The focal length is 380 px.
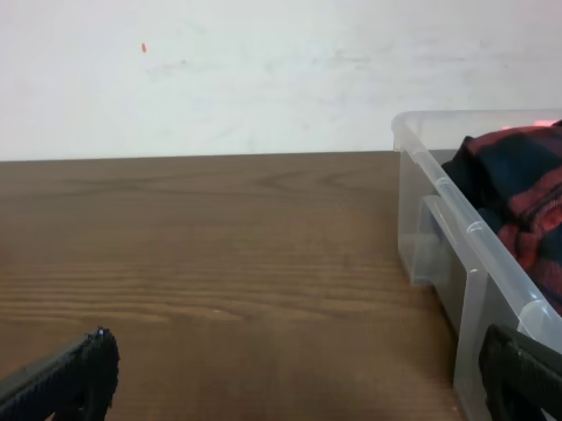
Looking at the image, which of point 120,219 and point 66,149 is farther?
point 66,149

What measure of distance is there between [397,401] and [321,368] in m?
0.056

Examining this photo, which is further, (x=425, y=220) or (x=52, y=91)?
(x=52, y=91)

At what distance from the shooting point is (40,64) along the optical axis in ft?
1.862

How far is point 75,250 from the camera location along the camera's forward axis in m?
0.420

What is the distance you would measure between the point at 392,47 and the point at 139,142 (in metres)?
0.418

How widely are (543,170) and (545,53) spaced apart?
0.450 metres

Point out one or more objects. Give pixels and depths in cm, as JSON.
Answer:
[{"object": "white wall", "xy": [264, 70], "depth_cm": 56.3}]

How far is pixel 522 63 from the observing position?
1.790 feet

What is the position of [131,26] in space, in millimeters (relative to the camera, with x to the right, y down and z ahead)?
(-210, -259, 537)

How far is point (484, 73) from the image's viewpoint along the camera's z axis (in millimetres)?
554

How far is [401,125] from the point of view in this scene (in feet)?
1.072

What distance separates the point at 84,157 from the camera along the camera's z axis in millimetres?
642

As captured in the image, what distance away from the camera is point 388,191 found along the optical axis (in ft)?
1.639

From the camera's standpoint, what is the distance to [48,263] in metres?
0.404

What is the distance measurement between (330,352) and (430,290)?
0.116 meters

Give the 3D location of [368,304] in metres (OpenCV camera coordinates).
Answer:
(0.076, 0.082, 0.330)
